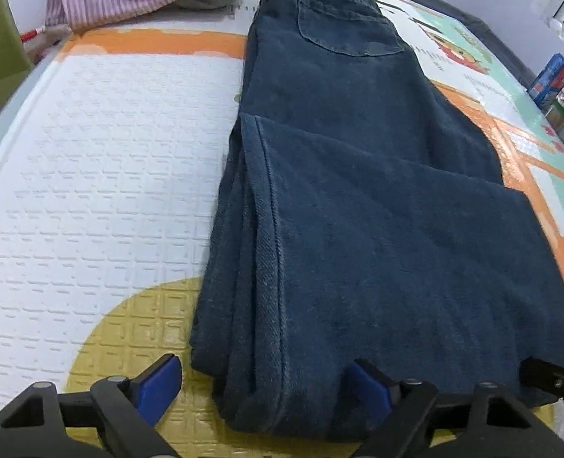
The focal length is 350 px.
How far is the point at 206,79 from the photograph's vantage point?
0.309 metres

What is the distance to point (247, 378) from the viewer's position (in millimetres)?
135

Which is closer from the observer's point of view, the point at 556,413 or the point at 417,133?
the point at 556,413

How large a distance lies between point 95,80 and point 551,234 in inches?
21.16

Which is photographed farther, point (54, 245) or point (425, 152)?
point (425, 152)

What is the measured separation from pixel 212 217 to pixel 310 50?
0.245m

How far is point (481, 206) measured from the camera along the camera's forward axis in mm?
252

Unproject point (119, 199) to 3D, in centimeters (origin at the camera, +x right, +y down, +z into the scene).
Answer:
(-10.6, -2.2, 21.4)

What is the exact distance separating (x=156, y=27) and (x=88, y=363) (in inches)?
15.02

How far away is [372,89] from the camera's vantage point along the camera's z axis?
0.338 meters

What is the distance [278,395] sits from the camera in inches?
4.89

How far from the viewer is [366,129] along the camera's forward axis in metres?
0.299

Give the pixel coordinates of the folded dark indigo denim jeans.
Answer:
(357,238)

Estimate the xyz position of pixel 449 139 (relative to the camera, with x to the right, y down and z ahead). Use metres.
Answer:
(0.162, -0.091, 0.308)

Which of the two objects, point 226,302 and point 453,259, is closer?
point 226,302

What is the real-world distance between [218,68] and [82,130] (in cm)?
14.8

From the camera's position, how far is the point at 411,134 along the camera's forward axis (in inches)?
12.35

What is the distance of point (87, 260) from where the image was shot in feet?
0.602
